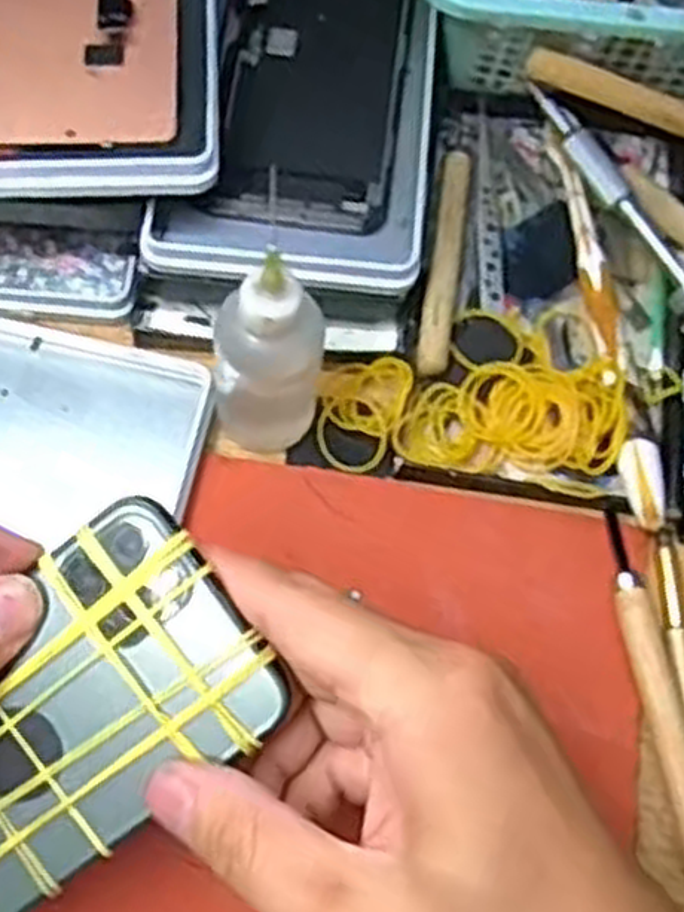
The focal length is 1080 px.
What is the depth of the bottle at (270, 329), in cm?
34.9
